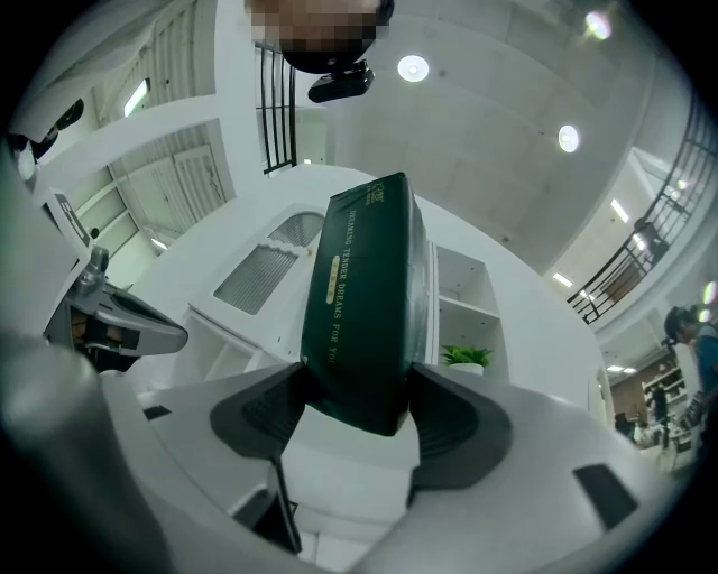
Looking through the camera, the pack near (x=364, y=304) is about 9.0 centimeters away.
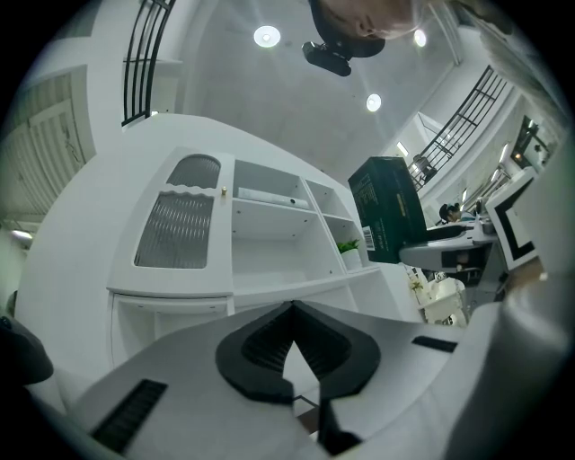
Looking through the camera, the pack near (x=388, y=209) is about 16.1 centimeters away.
